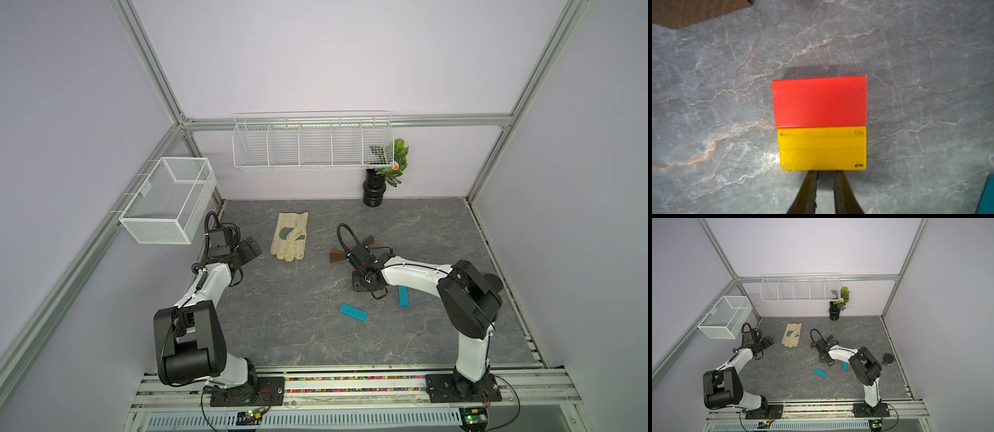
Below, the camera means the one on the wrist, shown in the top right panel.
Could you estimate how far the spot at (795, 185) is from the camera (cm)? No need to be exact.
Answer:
10 centimetres
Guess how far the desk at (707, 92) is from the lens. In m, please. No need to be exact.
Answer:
0.09 metres
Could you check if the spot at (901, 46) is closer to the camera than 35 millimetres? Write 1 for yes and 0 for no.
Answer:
0
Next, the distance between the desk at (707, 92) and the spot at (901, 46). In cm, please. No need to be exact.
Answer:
15 centimetres
